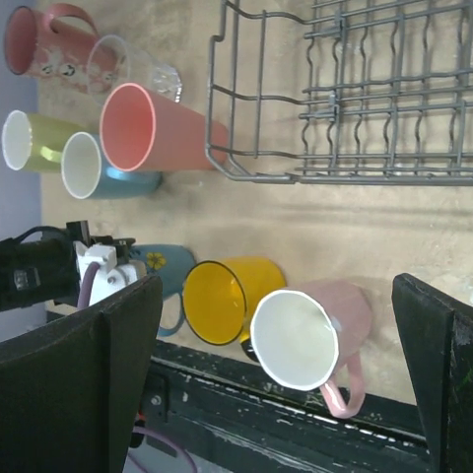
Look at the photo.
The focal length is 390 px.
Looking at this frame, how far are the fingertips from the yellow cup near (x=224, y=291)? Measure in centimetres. 31.6 centimetres away.
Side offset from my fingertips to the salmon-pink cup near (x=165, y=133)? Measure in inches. From here, 4.3 inches to the left.
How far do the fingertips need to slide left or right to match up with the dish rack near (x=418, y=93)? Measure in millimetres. Around 130 millimetres to the right.
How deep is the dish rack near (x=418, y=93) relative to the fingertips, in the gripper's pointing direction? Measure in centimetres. The dish rack near (x=418, y=93): 24.8 centimetres.
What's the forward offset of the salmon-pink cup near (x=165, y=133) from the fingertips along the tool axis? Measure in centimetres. Roughly 23.8 centimetres ahead of the tips.
